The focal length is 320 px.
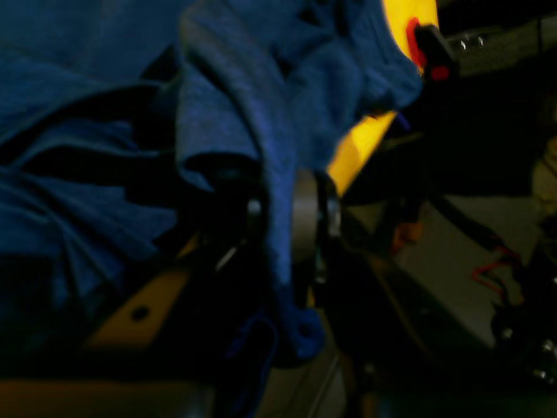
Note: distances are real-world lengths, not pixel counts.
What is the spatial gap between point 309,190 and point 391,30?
1.117 feet

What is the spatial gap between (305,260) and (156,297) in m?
0.045

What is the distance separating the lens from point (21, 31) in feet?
0.400

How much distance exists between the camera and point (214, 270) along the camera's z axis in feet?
0.259

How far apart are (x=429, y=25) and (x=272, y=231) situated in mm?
439

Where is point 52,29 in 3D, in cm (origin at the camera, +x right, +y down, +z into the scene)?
(-8.8, -7.0, 12.6)

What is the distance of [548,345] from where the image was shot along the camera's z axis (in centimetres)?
20.0

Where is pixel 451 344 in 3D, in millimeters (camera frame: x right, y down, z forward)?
(32, 25, 56)

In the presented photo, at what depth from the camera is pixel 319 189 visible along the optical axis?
0.326 feet

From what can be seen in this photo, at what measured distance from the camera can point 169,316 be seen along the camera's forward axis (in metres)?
0.064

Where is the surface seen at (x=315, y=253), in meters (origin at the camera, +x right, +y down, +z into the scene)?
(0.011, 0.014, 0.097)

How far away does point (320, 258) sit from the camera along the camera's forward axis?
3.82 inches

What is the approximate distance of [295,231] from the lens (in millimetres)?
97

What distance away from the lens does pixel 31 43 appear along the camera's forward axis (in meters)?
0.122

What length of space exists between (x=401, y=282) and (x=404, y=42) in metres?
0.403

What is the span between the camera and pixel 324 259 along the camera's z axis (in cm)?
9.6
